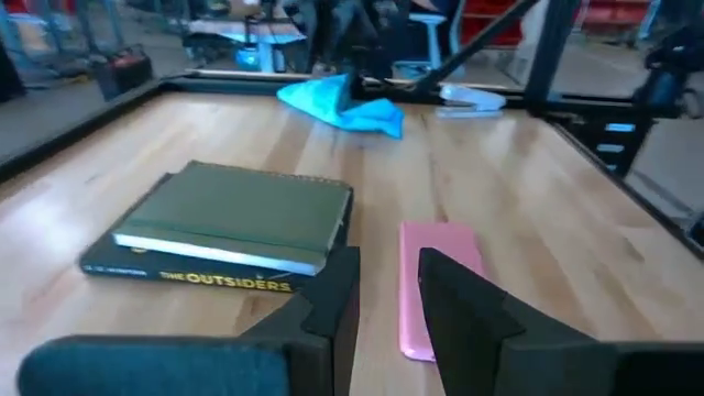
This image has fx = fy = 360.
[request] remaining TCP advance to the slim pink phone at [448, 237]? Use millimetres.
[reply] 221 millimetres.
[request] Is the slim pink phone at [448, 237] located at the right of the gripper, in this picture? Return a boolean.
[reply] true
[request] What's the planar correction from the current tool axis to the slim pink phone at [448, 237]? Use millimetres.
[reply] Move the gripper 81 millimetres to the right and 98 millimetres down.
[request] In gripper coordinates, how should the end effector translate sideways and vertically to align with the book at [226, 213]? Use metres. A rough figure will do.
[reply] To line the gripper up with the book at [226, 213] in its own frame, it should move 0.12 metres to the left and 0.06 metres down.
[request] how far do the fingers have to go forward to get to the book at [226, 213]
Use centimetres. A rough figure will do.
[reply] 19 centimetres along the approach axis.
